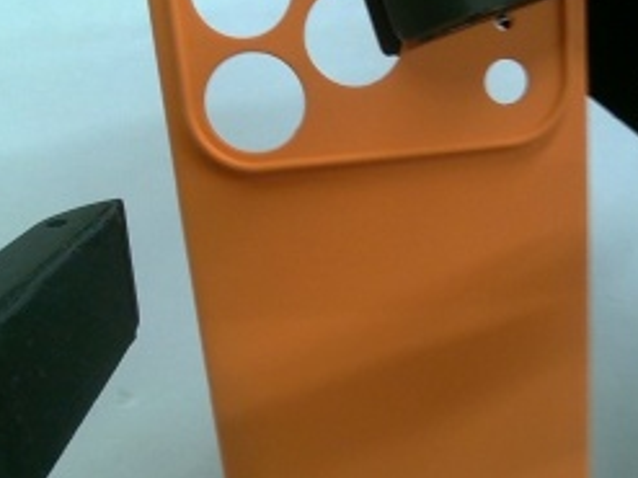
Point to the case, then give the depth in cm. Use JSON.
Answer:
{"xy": [399, 329], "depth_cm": 8.4}

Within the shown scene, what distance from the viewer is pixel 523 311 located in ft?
0.279

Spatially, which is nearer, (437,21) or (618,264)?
(437,21)

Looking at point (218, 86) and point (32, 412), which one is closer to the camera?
point (32, 412)

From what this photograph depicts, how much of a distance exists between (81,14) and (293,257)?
0.288 metres

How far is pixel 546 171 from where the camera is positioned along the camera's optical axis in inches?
3.17

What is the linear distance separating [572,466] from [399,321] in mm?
40

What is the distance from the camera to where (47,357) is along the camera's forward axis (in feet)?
0.290

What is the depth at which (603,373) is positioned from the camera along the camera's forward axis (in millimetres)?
256

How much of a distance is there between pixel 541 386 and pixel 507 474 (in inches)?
0.62

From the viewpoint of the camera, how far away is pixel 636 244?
0.323m

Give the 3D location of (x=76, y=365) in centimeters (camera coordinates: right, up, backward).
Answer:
(-4.1, -2.1, -9.7)

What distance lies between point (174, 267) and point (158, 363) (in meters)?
0.041

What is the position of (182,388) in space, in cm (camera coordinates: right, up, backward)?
(-4.7, -5.1, -19.8)

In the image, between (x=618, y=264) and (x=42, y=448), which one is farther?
(x=618, y=264)

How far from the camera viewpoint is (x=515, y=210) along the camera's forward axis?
0.081m

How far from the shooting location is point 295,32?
74mm

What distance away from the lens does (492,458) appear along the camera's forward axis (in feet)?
0.296
